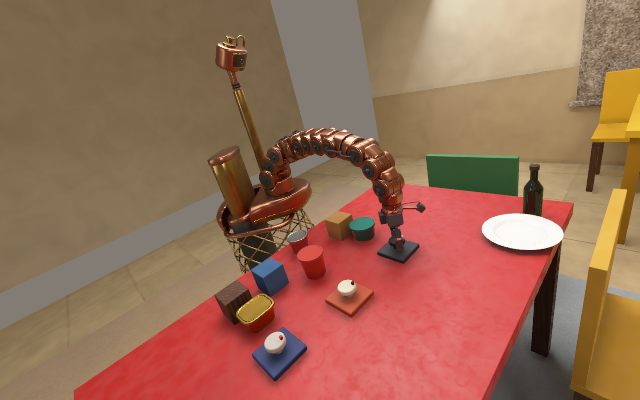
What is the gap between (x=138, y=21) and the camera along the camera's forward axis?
3.860 metres

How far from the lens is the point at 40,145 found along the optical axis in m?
3.399

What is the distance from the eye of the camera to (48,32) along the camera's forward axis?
10.868ft

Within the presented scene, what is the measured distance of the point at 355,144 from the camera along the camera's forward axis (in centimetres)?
90.8

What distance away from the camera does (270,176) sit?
136.3cm

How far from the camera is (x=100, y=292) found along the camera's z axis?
278.3 centimetres

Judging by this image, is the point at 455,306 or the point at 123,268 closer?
the point at 455,306

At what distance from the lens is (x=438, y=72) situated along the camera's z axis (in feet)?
10.902

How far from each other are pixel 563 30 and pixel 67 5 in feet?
17.297

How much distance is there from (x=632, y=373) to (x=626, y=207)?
53.49 inches

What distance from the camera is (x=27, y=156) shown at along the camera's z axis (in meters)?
3.339

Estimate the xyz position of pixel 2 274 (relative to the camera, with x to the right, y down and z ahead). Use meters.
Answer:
(-3.737, 0.877, 3.338)

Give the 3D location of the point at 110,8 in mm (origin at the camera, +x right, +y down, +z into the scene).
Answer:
(-2696, -2464, 3649)

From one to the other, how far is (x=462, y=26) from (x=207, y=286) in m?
3.562

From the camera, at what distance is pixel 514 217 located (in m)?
1.009

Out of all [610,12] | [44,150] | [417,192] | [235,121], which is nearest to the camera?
[417,192]

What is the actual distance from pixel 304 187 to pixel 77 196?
3.794 metres

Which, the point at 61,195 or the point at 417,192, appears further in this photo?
the point at 61,195

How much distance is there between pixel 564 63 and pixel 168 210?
5.131 m

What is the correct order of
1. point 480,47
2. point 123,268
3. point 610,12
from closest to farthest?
point 610,12 → point 480,47 → point 123,268

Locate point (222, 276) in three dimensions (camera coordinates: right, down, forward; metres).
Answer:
(-0.851, 0.668, 2.476)

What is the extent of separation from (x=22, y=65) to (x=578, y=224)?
5.596 m

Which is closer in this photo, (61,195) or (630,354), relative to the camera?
(630,354)
